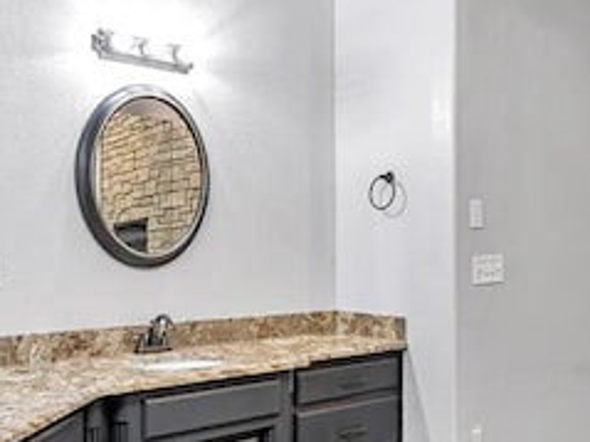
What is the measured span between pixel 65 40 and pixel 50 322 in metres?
1.03

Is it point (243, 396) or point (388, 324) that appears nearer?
point (243, 396)

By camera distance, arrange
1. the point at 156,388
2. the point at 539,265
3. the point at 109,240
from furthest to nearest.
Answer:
the point at 539,265, the point at 109,240, the point at 156,388

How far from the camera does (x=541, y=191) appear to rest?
3.58 m

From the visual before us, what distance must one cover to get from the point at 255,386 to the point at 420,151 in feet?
4.14

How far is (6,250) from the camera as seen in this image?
2668 millimetres

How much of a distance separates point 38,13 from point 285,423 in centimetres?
173

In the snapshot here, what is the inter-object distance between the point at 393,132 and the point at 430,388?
1.13m

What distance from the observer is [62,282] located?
2.81m

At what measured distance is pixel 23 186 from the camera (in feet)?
8.92

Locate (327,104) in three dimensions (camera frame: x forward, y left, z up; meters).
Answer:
(3.68, -0.16, 0.56)

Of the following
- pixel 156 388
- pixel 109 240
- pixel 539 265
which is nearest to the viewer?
pixel 156 388

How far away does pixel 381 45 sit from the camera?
3.49 metres

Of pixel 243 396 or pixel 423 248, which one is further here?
pixel 423 248

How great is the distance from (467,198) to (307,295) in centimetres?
88

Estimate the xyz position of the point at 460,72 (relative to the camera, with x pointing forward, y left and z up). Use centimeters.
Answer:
(319, -70, 62)

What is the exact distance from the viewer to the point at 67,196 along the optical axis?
284 cm

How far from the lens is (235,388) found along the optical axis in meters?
2.66

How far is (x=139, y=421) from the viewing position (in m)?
2.39

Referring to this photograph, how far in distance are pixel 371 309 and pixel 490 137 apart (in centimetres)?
94

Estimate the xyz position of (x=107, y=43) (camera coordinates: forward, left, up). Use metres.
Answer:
(2.92, 0.71, 0.67)

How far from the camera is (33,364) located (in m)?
2.68

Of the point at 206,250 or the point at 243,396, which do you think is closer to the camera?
the point at 243,396
